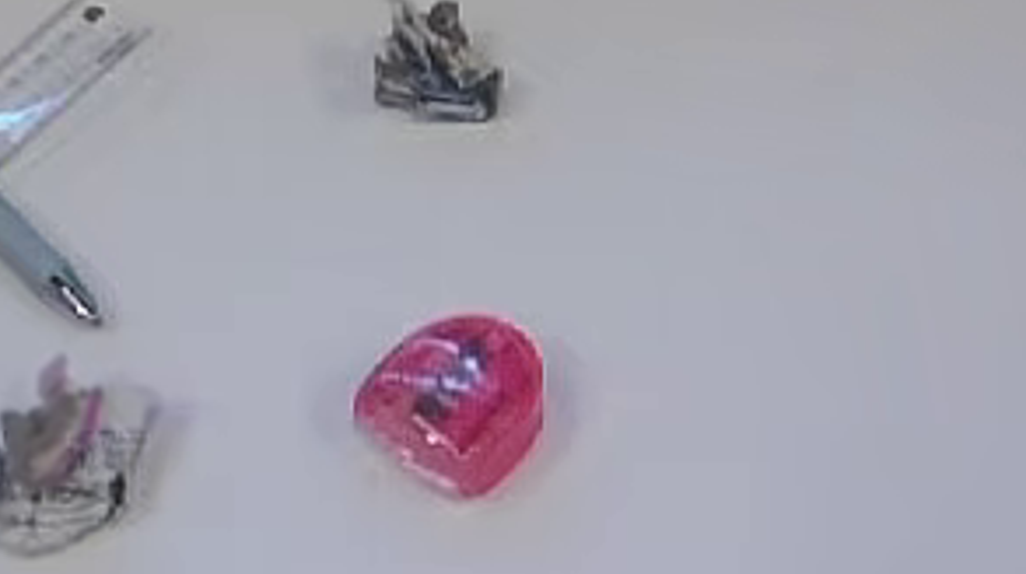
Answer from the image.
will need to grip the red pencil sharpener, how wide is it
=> 0.037 metres
